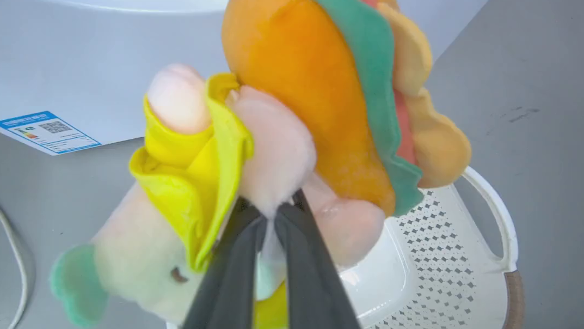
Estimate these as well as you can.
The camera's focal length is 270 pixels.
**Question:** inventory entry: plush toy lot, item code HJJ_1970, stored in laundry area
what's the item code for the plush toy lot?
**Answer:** the item code is HJJ_1970.

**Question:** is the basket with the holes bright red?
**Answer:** no, the basket is white.

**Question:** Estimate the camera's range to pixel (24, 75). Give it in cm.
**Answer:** About 23.1 centimetres

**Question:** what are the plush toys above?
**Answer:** they're above the basket.

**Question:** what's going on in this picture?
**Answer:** a dark gripper is holding soft plush toys above a white plastic basket with holes in it, on a grey floor.

